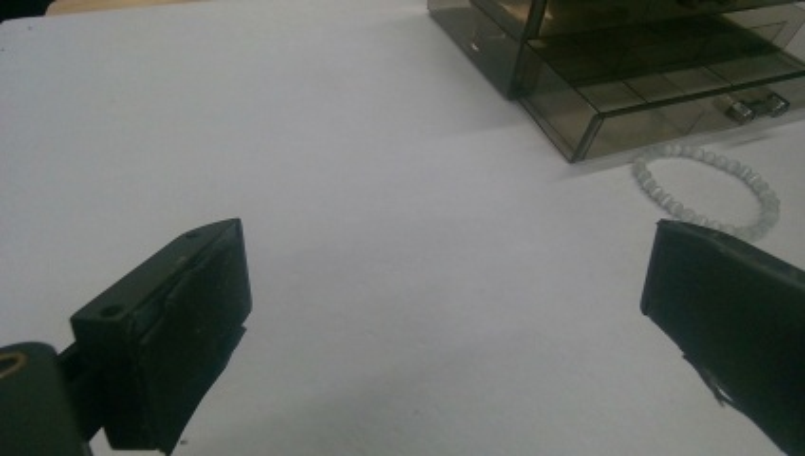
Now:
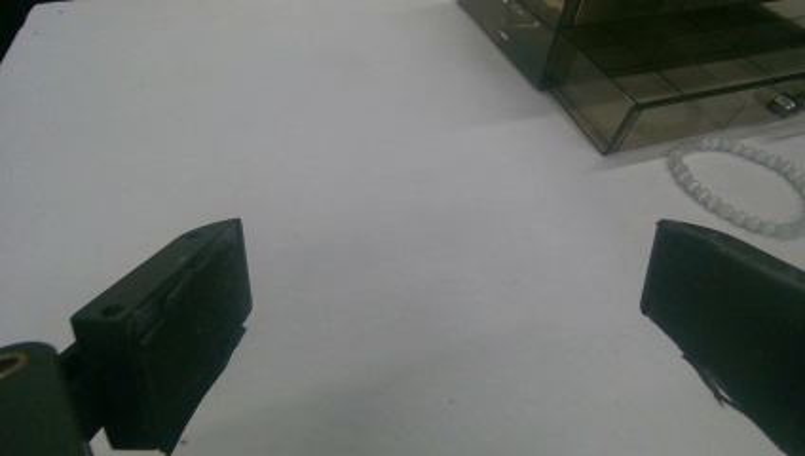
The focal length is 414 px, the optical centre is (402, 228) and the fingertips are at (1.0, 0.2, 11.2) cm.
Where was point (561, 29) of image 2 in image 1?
[526, 40]
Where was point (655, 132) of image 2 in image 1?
[620, 139]
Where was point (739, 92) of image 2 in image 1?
[699, 99]
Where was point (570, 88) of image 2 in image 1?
[538, 98]
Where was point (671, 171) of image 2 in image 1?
[635, 178]
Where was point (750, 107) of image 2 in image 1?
[710, 114]
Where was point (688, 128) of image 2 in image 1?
[651, 135]
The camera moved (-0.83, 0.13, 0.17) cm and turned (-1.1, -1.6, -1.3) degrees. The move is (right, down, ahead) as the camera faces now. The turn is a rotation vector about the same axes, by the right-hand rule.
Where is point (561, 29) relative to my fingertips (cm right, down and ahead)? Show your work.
Match in image 1: (526, 40)
Lens distortion: small
Corrected for the turn = (526, 40) rotated by (1.1, 1.6, 1.3) degrees = (544, 32)
Disparity in x = 544 - 561 = -17 px
Pixels from centre = 544 - 402 = 142 px
Depth = (focal length * move right - pixels from centre * move ahead) / disparity = (414 * (-0.83) - 142 * 0.17) / (-17) = (-343.62 - 24.14) / (-17) = -367.76 / (-17) = 21.6 cm
Right of the camera = (x - centre x) * depth / focal length = (561 - 402) * 21.6 / 414 = 8.3 cm
Down from the camera = (y - centre y) * depth / focal length = (29 - 228) * 21.6 / 414 = -10.4 cm
Offset = (right, down, depth) - fingertips = (8.3, -10.4, 21.6) - (1.0, 0.2, 11.2) = (7.3, -10.6, 10.4) cm
Is that point where the fingertips would close? no
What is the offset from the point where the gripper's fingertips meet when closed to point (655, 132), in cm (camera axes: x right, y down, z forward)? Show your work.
Match in image 1: (620, 139)
Lens distortion: small, but the shift is too small to rely on once the turn is undone
Estimated depth ≈ 20.7 cm
Right of the camera ≈ 12.8 cm
Down from the camera ≈ -4.9 cm
Offset = (right, down, depth) - fingertips = (12.8, -4.9, 20.7) - (1.0, 0.2, 11.2) = (11.8, -5.1, 9.5) cm
Is that point where the fingertips would close? no
